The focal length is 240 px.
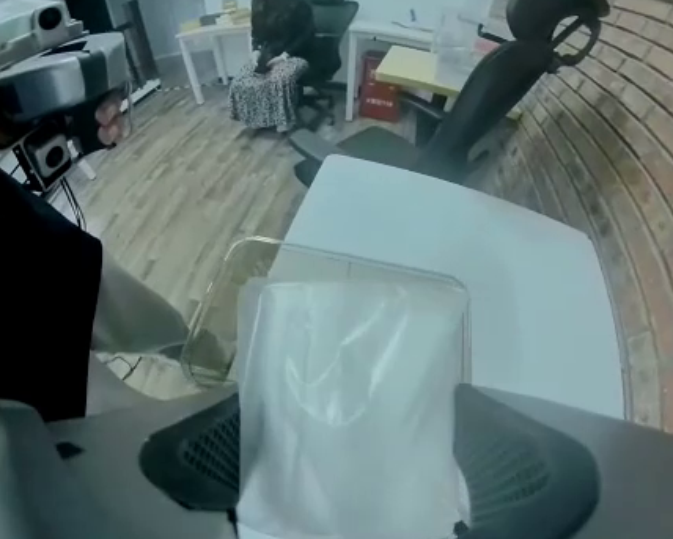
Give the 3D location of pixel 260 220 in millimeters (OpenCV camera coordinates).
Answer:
(-434, -277, 1329)

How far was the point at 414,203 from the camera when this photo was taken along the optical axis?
1.247 ft

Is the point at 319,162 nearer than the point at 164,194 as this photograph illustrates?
Yes

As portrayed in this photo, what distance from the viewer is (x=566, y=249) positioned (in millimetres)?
343

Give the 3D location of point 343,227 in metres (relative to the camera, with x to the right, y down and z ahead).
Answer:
(0.010, -0.063, 0.353)

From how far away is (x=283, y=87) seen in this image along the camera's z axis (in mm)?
1423

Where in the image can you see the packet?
[351, 415]

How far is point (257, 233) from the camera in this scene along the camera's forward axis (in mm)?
1287

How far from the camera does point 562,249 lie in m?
0.342

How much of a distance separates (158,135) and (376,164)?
97.69 inches

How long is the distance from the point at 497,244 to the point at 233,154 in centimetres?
184.0

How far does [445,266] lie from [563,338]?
221 millimetres

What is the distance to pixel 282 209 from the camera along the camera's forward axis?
137.0cm

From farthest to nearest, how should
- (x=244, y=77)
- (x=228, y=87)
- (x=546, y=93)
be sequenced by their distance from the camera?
1. (x=228, y=87)
2. (x=244, y=77)
3. (x=546, y=93)

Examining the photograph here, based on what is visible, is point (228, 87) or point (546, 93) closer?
point (546, 93)

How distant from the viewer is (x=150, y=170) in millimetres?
1576

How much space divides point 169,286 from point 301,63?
166.7 centimetres

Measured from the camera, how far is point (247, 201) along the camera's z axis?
1402 mm
